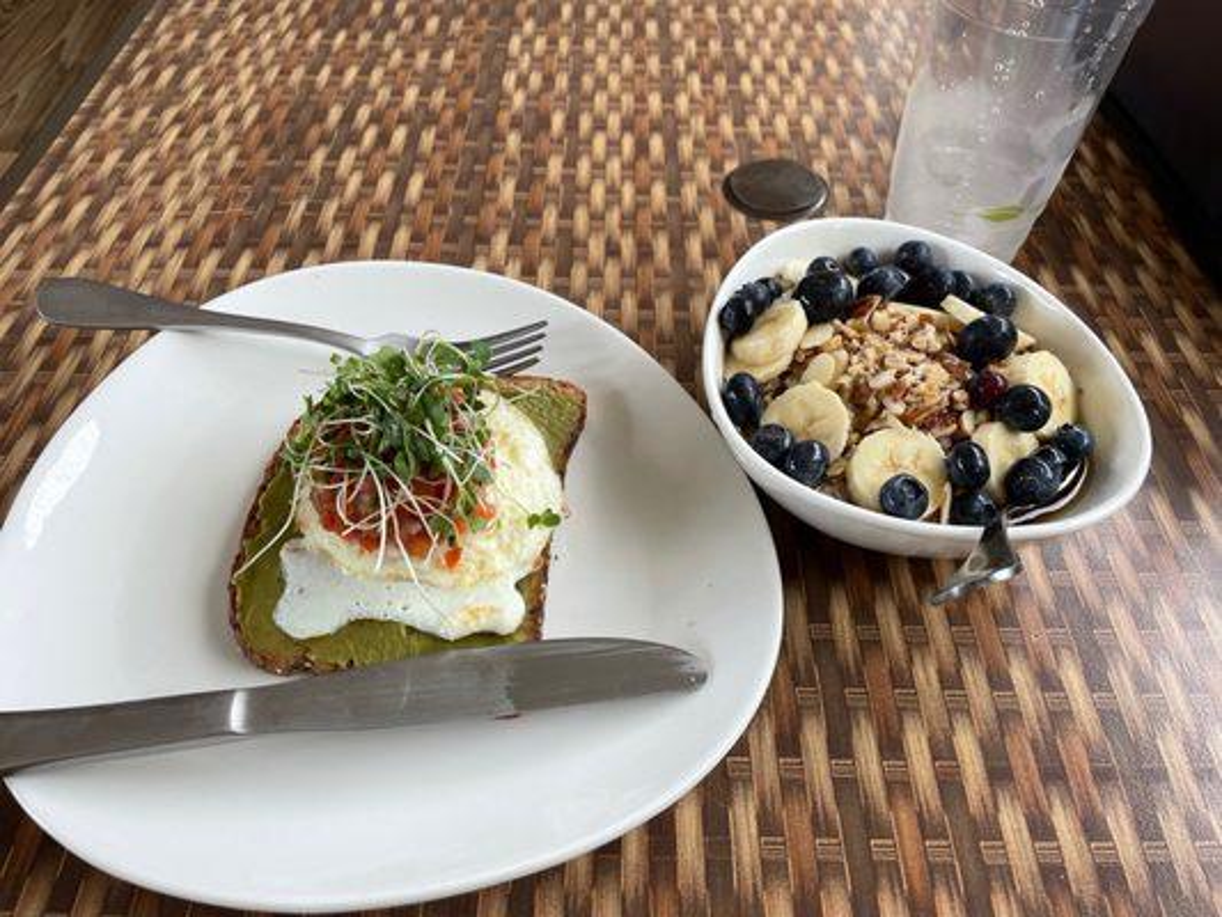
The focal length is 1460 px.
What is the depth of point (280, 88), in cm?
73.2
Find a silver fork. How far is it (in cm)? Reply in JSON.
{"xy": [177, 315], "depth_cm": 55.6}
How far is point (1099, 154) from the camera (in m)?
0.718
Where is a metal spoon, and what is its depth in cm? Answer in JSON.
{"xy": [998, 544], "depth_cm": 46.5}
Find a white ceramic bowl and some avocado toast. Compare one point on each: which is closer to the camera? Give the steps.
White ceramic bowl: at (1030, 315), depth ≈ 55.0 cm
Avocado toast: at (381, 633), depth ≈ 47.7 cm
Comparison: 47.7 < 55.0
Answer: avocado toast
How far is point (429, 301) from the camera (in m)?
0.579
